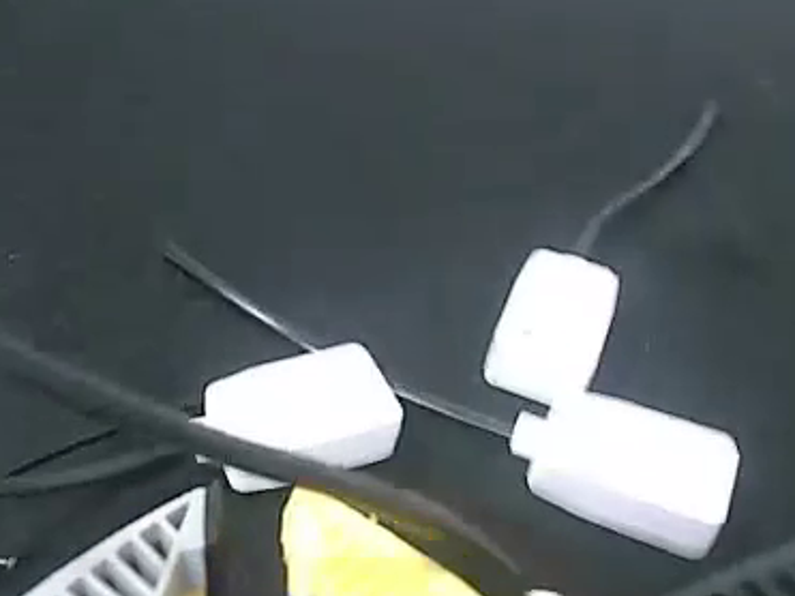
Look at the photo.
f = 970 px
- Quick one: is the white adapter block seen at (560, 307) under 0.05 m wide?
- yes
